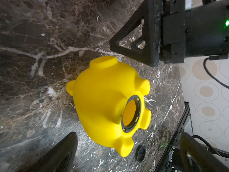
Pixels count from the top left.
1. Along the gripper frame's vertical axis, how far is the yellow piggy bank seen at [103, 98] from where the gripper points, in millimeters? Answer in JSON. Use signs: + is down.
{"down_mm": -23}
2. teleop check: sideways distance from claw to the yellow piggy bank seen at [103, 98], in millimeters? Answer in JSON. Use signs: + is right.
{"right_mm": -26}
